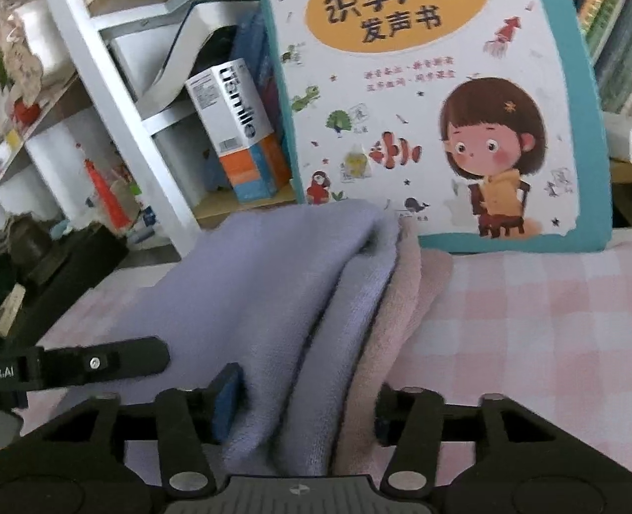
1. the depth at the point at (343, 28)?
It's 9.6 inches away.
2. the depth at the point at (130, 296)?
It's 16.2 inches away.
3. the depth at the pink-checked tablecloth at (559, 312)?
It's 6.7 inches away.
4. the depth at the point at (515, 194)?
It's 8.4 inches away.
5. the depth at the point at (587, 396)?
It's 4.9 inches away.
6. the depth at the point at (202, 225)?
It's 16.5 inches away.
